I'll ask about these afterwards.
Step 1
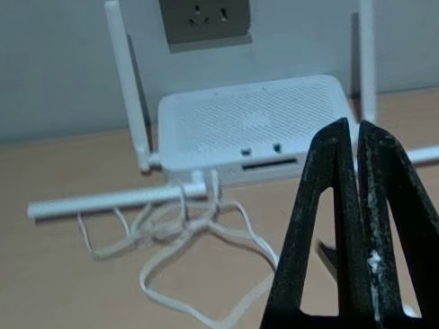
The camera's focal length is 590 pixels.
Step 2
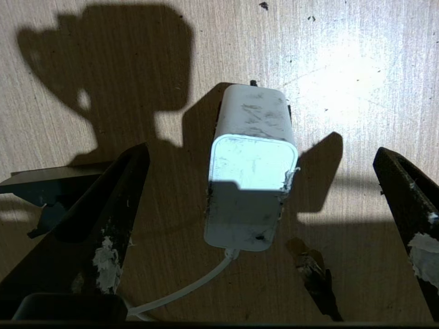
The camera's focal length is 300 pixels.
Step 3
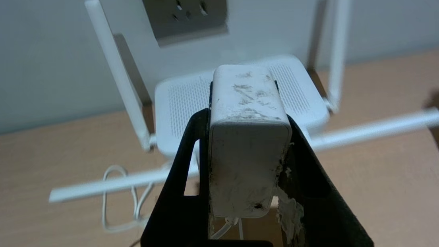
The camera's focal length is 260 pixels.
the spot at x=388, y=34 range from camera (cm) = 40.8
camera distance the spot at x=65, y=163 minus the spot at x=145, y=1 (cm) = 9.3
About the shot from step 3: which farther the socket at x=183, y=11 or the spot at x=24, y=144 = spot at x=24, y=144
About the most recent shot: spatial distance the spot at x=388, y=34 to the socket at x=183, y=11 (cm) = 32.9
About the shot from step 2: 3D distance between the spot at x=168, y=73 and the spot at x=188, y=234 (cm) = 9.5
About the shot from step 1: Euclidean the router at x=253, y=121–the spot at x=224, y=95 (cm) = 5.8
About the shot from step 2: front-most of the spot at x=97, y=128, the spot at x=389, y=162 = spot at x=389, y=162
